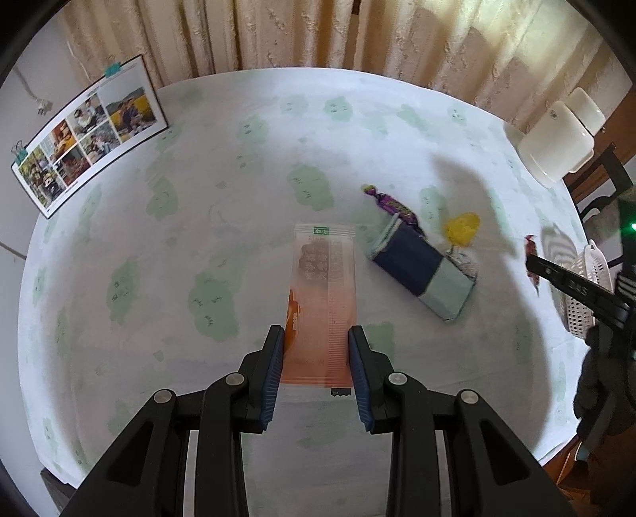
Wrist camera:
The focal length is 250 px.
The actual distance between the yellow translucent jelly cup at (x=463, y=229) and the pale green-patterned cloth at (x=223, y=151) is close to 31.0 cm.
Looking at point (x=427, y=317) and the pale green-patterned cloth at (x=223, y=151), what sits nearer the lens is point (x=427, y=317).
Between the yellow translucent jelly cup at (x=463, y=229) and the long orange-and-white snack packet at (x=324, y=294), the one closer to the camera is the long orange-and-white snack packet.
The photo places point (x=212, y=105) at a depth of 30.6 cm.
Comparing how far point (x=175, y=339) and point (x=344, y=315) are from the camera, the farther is point (x=175, y=339).
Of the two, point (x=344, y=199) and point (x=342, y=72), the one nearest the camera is point (x=344, y=199).
